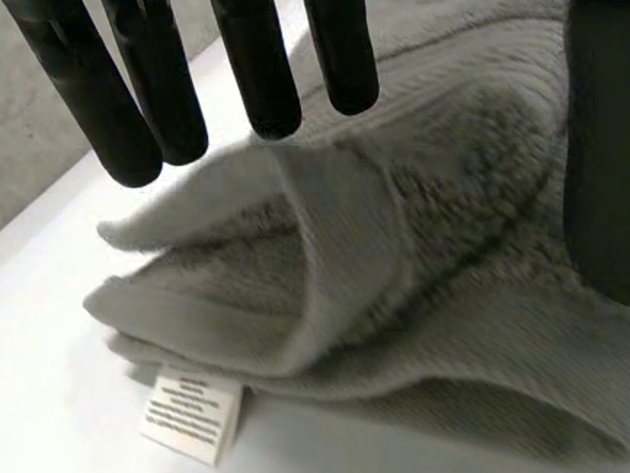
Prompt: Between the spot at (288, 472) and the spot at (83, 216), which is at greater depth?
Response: spot at (83, 216)

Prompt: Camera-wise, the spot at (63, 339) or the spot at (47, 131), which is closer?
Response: spot at (63, 339)

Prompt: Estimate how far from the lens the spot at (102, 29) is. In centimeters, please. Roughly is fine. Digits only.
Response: 70

